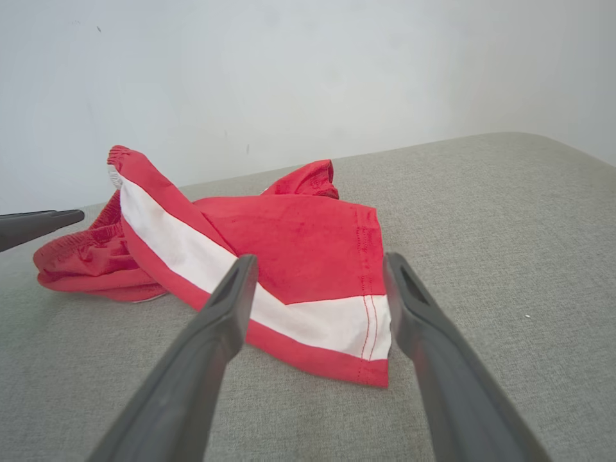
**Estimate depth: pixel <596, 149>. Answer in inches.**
About 24.7 inches

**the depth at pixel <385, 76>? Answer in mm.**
About 587 millimeters

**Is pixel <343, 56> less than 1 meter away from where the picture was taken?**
Yes

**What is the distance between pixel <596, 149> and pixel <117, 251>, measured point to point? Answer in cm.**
About 88.0 centimeters

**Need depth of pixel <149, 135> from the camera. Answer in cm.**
About 65.4 centimeters

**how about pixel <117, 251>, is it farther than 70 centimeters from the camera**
No

